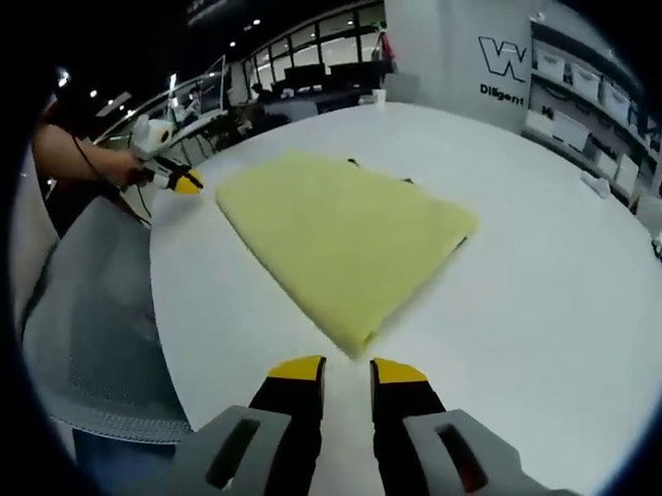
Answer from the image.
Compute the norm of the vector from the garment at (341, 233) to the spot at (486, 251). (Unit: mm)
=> 159
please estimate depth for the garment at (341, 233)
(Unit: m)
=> 0.232
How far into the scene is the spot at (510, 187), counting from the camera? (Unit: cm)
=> 28.6
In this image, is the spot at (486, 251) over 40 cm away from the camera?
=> no
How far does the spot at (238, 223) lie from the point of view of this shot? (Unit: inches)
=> 10.7
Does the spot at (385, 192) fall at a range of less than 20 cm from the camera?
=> no
